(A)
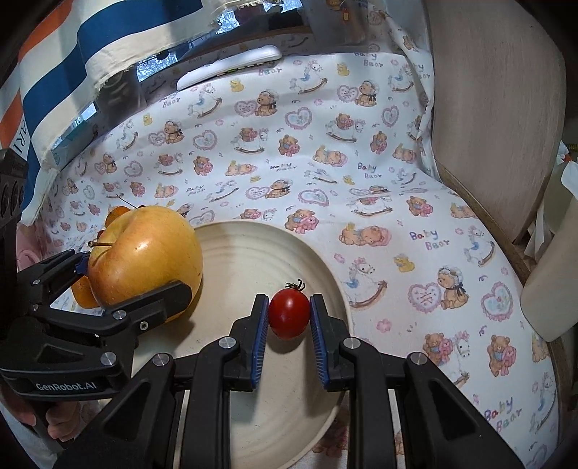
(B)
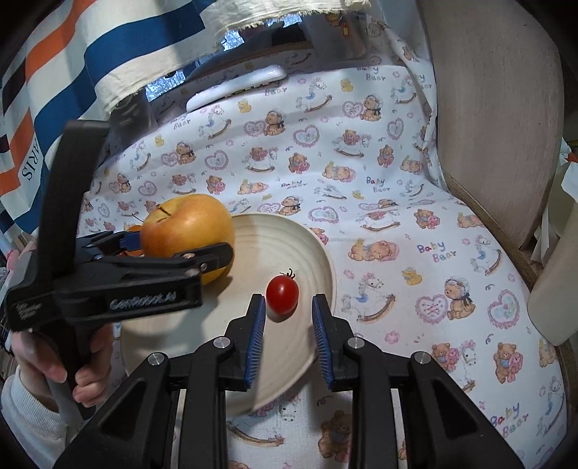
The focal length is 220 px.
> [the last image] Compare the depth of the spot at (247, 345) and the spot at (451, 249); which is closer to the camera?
spot at (247, 345)
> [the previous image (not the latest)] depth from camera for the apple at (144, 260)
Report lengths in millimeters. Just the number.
103
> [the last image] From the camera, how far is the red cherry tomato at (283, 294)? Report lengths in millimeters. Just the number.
141
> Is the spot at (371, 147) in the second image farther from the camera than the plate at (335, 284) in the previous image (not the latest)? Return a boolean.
True
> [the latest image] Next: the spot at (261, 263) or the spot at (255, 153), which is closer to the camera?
spot at (261, 263)
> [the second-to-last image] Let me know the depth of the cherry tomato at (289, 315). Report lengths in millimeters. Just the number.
111
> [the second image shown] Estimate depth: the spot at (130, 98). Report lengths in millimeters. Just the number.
229
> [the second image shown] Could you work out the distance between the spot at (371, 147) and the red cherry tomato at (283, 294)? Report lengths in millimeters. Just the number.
244
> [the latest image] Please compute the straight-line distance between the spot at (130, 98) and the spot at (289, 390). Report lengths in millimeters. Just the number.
428
